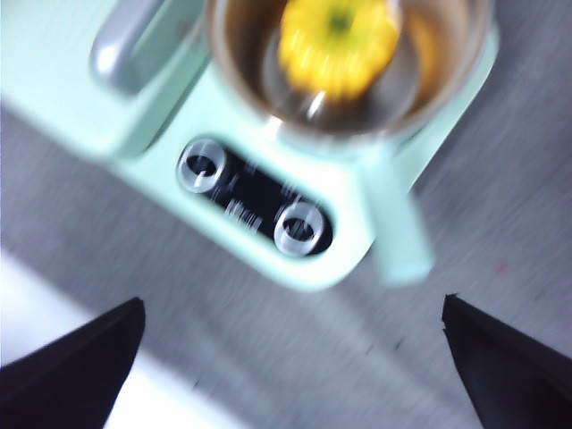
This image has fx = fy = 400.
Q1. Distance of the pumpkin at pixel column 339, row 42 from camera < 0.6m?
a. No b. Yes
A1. b

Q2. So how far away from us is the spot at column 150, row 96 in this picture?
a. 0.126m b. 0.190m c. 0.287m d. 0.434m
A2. c

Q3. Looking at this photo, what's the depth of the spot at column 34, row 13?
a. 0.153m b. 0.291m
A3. b

